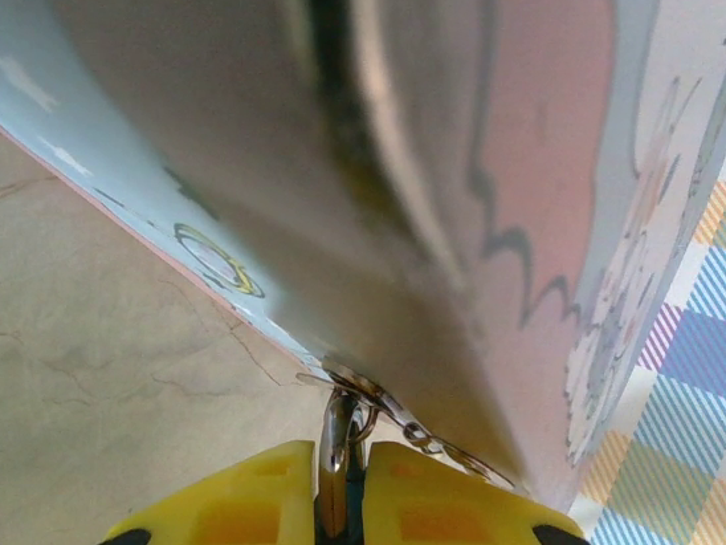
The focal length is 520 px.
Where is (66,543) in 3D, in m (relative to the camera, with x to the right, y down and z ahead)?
(-0.060, 0.055, 0.101)

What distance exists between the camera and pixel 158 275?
99 mm

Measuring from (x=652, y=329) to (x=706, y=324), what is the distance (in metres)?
0.058

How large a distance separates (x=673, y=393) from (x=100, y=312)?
714mm

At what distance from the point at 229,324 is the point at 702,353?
69.6cm

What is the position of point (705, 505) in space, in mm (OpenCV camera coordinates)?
(386, 263, 602)

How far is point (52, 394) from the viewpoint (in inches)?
3.48

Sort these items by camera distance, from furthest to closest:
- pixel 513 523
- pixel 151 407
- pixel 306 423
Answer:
pixel 306 423
pixel 151 407
pixel 513 523

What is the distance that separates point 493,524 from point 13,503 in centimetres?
8.3

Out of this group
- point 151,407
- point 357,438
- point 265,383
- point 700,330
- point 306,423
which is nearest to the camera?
point 357,438

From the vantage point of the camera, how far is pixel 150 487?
0.115m

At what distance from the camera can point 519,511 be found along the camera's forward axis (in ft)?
0.220

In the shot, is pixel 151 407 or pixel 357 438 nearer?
pixel 357 438

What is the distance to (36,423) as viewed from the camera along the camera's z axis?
0.087 m

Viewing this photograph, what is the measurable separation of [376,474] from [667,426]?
2.257 ft

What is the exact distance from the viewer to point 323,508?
2.97 inches

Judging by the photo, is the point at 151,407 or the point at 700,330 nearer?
the point at 151,407

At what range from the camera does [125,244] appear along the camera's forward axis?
0.299ft

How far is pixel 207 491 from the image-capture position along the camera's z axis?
0.233 feet

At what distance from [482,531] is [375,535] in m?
0.015

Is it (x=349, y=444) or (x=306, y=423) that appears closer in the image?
(x=349, y=444)

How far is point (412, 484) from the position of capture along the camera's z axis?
0.074 metres

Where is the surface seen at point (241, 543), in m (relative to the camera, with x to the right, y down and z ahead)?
(-0.017, 0.038, 0.071)
